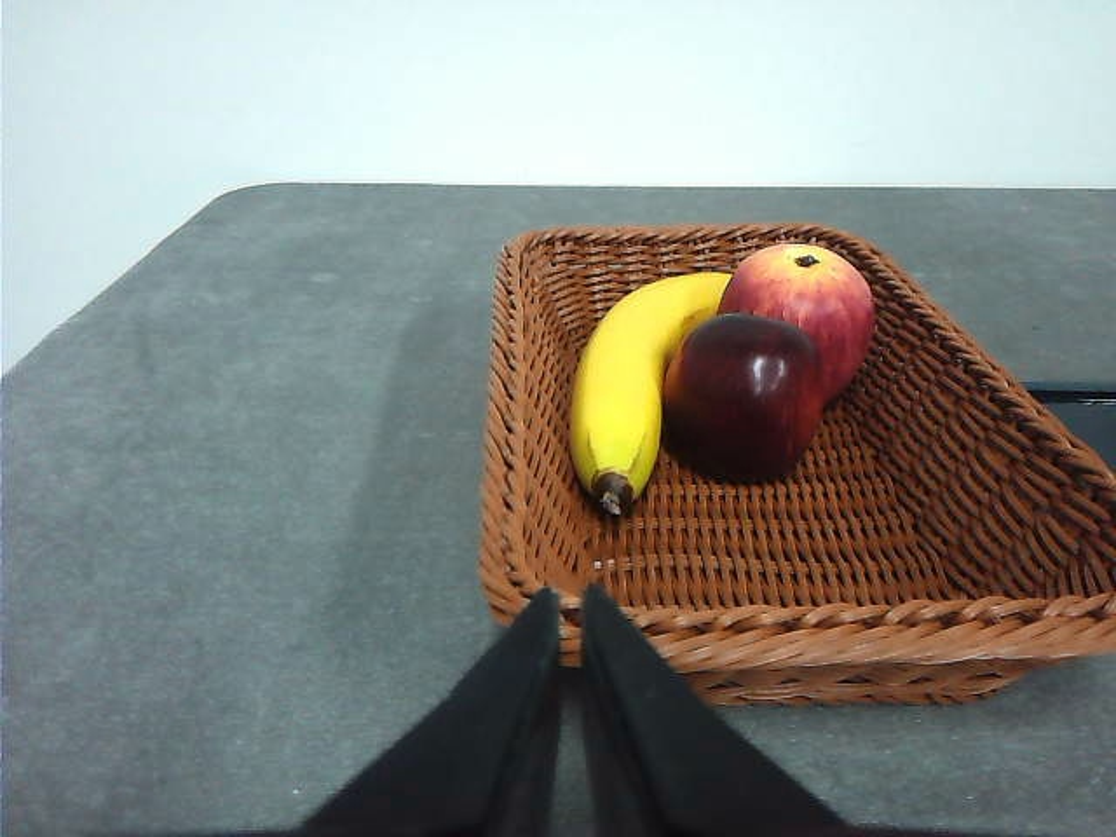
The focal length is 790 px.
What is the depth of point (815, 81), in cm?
67.7
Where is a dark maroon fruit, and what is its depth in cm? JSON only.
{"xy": [741, 391], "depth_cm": 30.2}
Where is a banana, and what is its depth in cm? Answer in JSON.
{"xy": [628, 374], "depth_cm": 32.6}
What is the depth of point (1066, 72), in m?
0.676
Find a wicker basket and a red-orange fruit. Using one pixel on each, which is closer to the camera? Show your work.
Wicker basket: at (977, 490), depth: about 28.3 cm
Red-orange fruit: at (804, 297), depth: about 33.6 cm
Depths: 28.3 < 33.6
Closer to the camera: wicker basket
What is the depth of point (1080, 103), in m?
0.691
